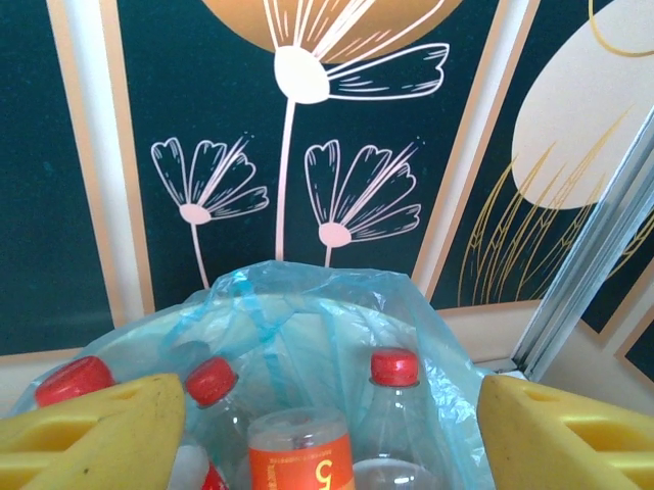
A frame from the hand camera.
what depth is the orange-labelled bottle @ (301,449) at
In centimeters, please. 21.1 centimeters
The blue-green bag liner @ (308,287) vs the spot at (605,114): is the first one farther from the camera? no
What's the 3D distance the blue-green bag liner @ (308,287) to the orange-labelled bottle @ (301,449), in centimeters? 10.0 centimeters
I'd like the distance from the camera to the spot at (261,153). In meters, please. 0.371 meters
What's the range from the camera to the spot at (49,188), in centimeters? 33.7 centimeters
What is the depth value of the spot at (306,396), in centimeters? 28.8 centimeters
